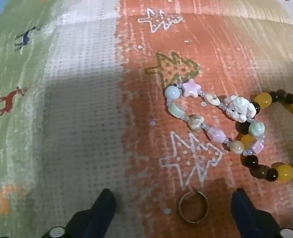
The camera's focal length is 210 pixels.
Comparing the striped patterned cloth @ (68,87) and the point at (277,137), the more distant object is the striped patterned cloth @ (68,87).
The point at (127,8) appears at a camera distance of 19.4 centimeters.
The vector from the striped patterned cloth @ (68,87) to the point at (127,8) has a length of 10.5 centimeters.
